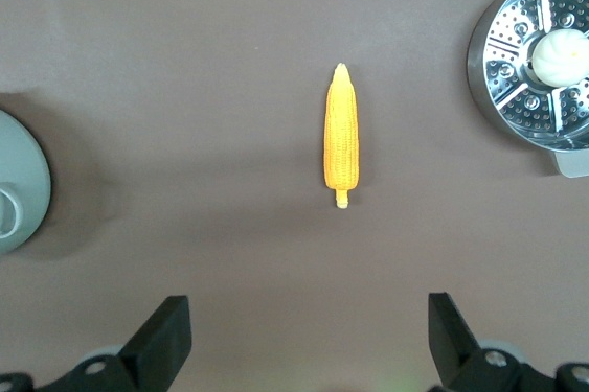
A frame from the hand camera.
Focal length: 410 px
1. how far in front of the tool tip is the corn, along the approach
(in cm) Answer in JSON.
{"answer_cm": 40.8}
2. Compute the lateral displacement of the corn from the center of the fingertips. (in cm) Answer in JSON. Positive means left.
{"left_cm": -1.9}
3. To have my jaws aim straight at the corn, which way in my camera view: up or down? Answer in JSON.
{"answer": "up"}
